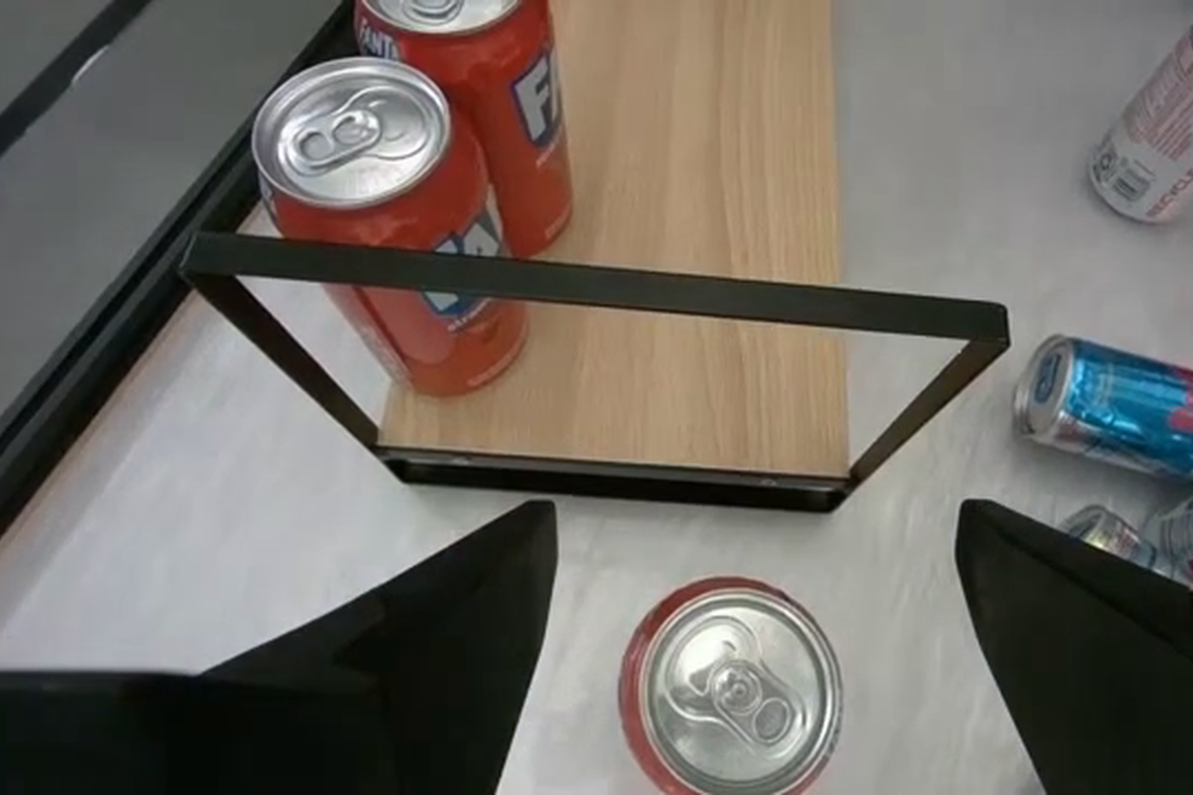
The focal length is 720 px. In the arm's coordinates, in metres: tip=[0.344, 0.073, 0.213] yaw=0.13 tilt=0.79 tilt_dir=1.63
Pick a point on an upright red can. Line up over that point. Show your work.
Upright red can: at (732, 690)
Spot straight below the gripper: (698, 626)
Gap right in the picture ≈ 0.008 m
Gap up in the picture ≈ -0.017 m
Picture right, in the arm's axes = (cos(yaw), sin(yaw)) = (cos(0.13), sin(0.13)) = (0.992, 0.130)
Picture up, in the arm's axes = (-sin(yaw), cos(yaw)) = (-0.130, 0.992)
Move = gap right * picture right + gap up * picture up = 0.008 * (0.992, 0.130) + (-0.017) * (-0.130, 0.992) = (0.010, -0.016) m
New position = tip + move = (0.344, 0.073) + (0.010, -0.016) = (0.354, 0.057) m
Distance to move = sqrt(0.010^2 + (-0.016)^2) = 0.019 m
Lined up to begin with (within 0.02 m)? 0.019 < 0.02, so yes
